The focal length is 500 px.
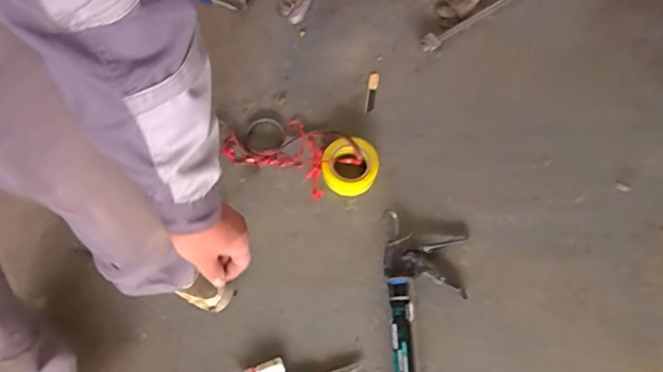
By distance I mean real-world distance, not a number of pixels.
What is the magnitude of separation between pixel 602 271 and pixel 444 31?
61.3 cm

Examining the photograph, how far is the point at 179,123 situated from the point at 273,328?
628 millimetres

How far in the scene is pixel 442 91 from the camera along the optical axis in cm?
112.0

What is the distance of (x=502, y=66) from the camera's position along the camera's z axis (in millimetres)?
1166

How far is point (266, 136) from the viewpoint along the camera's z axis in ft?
3.527

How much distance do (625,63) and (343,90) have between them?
665mm

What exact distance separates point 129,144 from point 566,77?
3.513 ft

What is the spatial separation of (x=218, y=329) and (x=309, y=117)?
0.474 metres

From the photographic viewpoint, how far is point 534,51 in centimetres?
117.6

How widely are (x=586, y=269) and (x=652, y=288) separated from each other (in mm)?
128

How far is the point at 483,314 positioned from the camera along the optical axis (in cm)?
97.1

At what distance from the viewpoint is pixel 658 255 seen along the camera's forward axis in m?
1.014

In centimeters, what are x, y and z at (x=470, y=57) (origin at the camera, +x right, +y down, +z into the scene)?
(31.8, -29.6, 114.5)

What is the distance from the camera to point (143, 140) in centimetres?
42.1

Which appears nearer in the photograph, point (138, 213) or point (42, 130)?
point (42, 130)

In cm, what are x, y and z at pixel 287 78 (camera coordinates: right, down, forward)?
(-10.0, -24.1, 111.1)

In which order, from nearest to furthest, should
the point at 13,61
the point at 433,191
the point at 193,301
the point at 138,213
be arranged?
the point at 13,61, the point at 138,213, the point at 193,301, the point at 433,191

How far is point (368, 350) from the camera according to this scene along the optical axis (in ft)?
3.093

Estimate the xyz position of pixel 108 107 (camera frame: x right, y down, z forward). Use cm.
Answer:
(-17.3, -6.1, 37.9)

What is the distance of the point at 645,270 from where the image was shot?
1007mm

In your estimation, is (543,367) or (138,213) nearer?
(138,213)

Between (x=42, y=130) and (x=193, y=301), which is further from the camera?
(x=193, y=301)

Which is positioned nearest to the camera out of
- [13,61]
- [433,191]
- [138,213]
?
[13,61]
